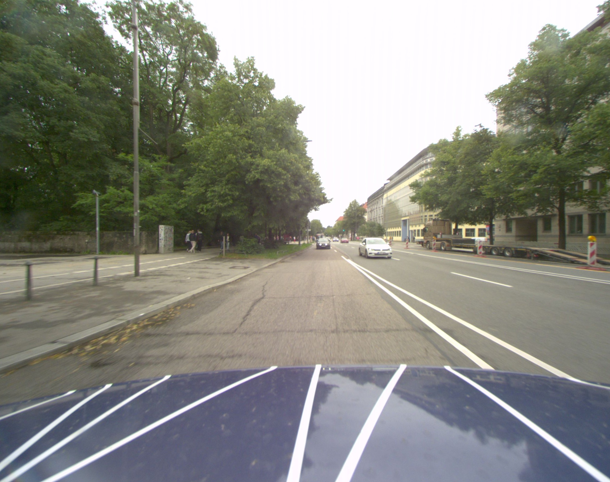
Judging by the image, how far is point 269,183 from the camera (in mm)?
16034

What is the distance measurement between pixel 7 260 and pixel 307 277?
1617 cm

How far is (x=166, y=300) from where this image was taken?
6.40 m

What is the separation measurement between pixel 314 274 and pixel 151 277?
20.8ft

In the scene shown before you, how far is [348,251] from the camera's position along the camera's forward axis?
2369 cm

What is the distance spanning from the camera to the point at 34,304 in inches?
240

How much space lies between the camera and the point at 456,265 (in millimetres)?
12356

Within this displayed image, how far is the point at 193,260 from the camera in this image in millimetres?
15786

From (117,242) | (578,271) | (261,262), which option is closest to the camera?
(578,271)

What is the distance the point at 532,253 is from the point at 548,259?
1202 mm

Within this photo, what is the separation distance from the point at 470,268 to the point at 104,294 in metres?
13.7

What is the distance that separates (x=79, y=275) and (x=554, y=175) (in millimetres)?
25913

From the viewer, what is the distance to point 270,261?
16.1 metres

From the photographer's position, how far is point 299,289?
26.5ft

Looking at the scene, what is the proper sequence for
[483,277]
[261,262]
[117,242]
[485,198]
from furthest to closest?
1. [485,198]
2. [117,242]
3. [261,262]
4. [483,277]

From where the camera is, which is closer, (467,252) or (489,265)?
(489,265)

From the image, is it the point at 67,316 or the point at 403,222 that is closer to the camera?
the point at 67,316

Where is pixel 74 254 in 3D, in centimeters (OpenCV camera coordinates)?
(-1491, 88, 1727)

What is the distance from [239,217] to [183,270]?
6.54 m

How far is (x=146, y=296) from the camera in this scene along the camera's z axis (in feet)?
22.6

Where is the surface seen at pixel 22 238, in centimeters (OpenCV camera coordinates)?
(-1829, -19, 1746)

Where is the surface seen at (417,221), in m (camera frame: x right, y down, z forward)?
(30.16, -5.30, 65.09)

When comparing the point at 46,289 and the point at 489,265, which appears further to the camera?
the point at 489,265
